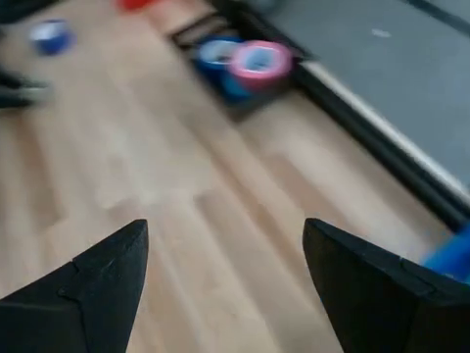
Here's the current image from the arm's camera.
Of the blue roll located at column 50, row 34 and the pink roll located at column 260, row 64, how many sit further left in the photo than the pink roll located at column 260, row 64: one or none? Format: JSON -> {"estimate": "one"}
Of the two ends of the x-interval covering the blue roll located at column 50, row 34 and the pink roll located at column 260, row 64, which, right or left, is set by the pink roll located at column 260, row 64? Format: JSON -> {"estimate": "right"}
